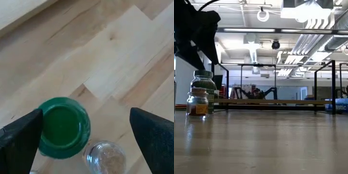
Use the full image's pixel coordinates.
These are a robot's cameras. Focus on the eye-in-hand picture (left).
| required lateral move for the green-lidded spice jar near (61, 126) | left |
